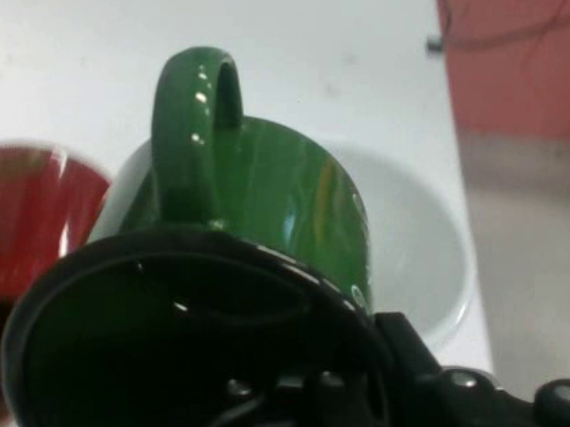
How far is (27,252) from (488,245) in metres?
1.14

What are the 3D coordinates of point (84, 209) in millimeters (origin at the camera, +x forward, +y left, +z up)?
(342, 85, 2)

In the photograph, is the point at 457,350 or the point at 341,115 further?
the point at 341,115

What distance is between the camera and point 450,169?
1.885 feet

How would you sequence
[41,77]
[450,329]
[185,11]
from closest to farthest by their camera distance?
1. [450,329]
2. [41,77]
3. [185,11]

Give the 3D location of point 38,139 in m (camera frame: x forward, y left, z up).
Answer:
(0.514, 0.158, 0.048)

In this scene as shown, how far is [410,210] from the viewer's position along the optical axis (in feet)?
1.52

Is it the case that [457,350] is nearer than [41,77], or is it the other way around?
[457,350]

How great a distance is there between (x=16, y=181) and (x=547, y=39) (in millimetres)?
1081

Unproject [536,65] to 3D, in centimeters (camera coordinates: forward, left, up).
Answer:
(130.3, -39.0, 23.1)

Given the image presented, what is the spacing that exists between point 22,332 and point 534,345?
1230 mm

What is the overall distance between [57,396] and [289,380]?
0.201ft

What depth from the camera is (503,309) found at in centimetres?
131.4

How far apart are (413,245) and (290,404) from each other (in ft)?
1.06

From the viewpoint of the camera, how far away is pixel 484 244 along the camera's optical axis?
1373 mm

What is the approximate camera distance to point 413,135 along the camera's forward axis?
58.5 cm

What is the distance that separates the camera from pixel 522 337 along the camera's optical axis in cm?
129.4

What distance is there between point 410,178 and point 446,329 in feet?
0.32

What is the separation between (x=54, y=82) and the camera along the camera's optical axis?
0.54m

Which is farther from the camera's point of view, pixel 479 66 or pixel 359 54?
pixel 479 66

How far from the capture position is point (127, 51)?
1.881 feet

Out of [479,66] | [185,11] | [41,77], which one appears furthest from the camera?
[479,66]

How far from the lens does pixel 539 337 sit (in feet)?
4.27
